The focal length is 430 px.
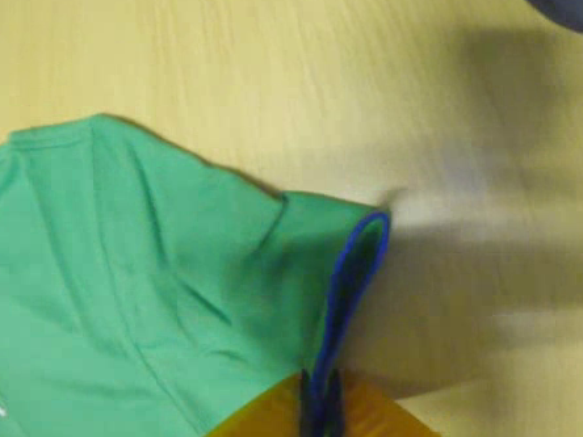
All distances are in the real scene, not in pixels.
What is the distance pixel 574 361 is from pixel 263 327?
0.387 ft

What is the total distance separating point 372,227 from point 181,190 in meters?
0.074

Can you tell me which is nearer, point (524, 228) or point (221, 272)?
point (524, 228)

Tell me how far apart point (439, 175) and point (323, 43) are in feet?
0.225

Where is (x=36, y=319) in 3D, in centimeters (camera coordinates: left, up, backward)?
(13.0, -5.8, -18.6)

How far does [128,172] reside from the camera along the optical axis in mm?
169

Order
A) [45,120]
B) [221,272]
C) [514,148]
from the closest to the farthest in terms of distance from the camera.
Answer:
[514,148]
[221,272]
[45,120]

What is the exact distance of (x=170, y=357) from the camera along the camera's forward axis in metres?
0.167

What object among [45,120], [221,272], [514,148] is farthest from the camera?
[45,120]

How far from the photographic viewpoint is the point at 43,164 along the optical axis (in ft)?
0.587

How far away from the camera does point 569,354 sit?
128 millimetres

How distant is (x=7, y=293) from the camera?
190 mm

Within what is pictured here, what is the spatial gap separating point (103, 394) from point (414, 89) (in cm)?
20.3

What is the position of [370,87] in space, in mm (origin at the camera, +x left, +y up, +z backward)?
(-28, 53, -145)

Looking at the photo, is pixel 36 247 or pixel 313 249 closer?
pixel 313 249

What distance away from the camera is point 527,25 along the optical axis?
12.9 cm

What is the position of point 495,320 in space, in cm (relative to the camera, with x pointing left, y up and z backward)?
(-7.2, -4.1, -13.7)

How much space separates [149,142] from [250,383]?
11.5 cm

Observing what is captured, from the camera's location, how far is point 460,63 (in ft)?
0.448

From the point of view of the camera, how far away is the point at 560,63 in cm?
12.7

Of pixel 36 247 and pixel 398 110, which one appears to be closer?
pixel 398 110

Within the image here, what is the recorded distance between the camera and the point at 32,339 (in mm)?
187

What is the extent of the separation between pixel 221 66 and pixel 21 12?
5.46 inches
